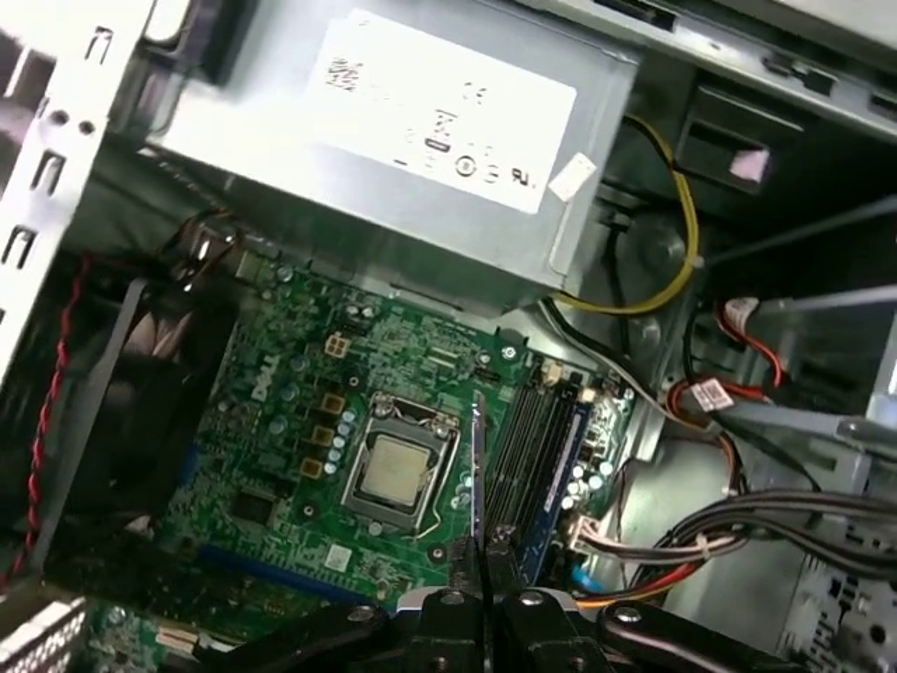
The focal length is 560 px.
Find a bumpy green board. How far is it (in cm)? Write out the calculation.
Position in the image: (269, 421)
Edges: (296, 572), (400, 302)
Apparent span = √((400 - 296)² + (572 - 302)²) = 289 px
Actual span ≈ 16.0 cm
Depth = focal length × actual span / apparent span = 560 × 16.0 / 289 = 31.0 cm
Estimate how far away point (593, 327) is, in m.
0.327
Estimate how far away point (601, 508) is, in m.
0.314
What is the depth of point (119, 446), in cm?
19.6
